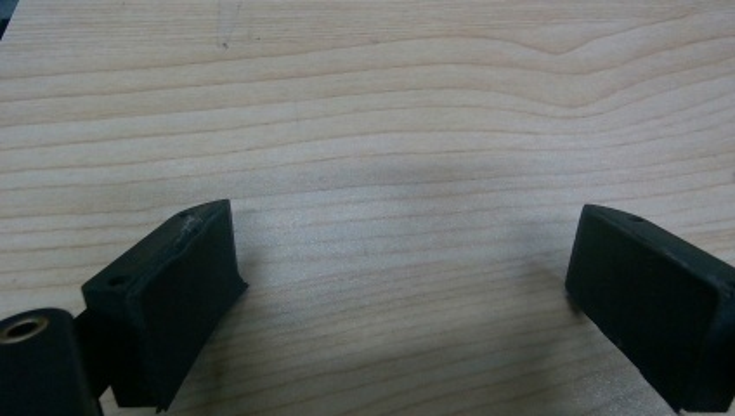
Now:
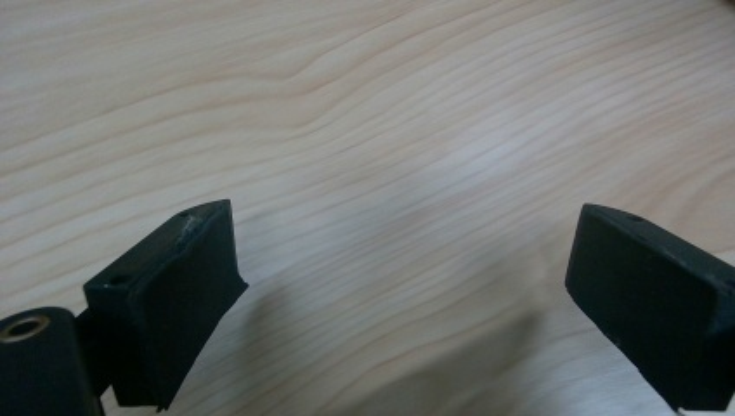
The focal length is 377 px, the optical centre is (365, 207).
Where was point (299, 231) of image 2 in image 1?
[566, 217]
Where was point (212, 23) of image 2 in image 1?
out of view
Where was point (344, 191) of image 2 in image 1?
[617, 189]
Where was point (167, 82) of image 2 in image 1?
[429, 28]
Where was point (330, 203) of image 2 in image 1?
[602, 197]
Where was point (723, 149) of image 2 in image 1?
out of view
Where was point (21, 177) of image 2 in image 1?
[287, 86]
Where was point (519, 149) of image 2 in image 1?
out of view
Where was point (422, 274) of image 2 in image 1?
hidden
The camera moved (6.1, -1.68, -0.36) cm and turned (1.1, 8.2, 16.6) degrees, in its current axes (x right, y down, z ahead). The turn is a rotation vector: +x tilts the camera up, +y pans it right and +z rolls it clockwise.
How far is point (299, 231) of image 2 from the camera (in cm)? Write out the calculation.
Match in image 1: (566, 217)
Lens distortion: small
With the camera's turn undone = (566, 217) rotated by (-1.1, -8.2, -16.6) degrees = (498, 177)
Parallax in x = 498 - 299 = 199 px
Pixels from centre = 498 - 365 = 133 px
Depth = (focal length * move right - pixels from centre * move ahead) / parallax = (377 * 6.1 - 133 * (-0.36)) / 199 = (2299.7 - (-47.88)) / 199 = 2347.58 / 199 = 11.8 cm
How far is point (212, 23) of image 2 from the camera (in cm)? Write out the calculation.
Match in image 1: out of view, so can't triangulate
Depth ~ 16.0 cm
